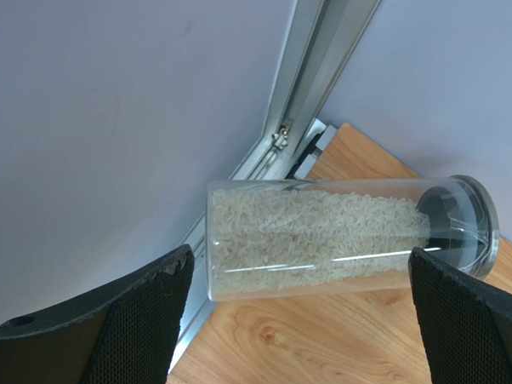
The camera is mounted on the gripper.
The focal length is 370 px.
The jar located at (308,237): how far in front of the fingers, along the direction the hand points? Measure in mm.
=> 44 millimetres.
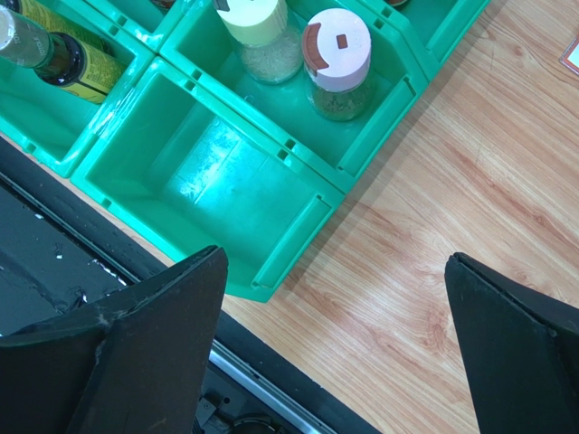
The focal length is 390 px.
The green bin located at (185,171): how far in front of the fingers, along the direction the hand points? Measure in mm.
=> 189 millimetres.
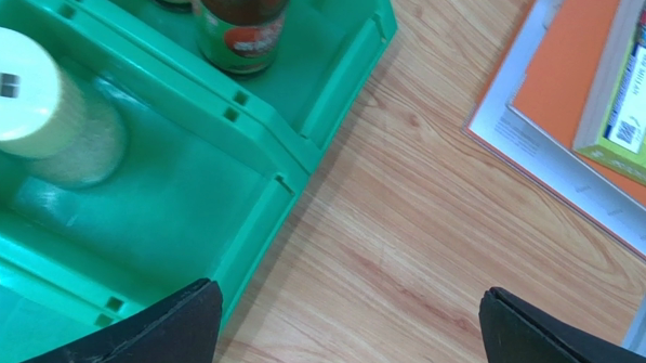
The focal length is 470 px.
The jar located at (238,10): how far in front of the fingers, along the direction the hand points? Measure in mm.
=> 150 millimetres.
